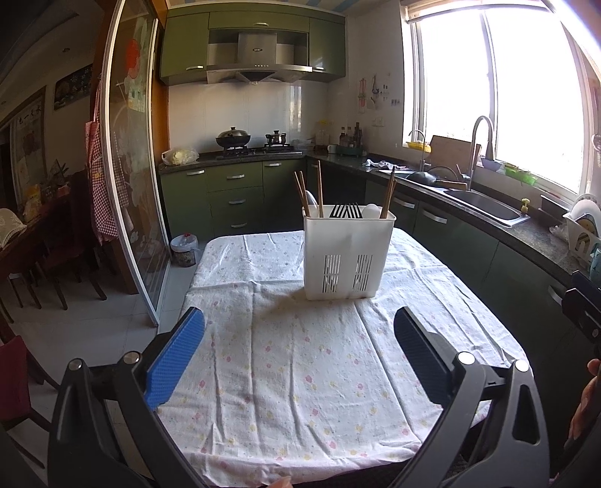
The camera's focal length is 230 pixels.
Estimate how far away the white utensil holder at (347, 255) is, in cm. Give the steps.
Real size ≈ 13.5 cm
Opposite edges: (304, 252), (387, 252)
Apparent size = 387 − 304 = 83 px
Depth = focal length × real size ÷ apparent size = 230 × 13.5 ÷ 83 = 37.4 cm
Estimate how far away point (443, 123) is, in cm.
123.7
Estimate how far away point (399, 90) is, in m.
1.365
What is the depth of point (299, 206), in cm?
212.8
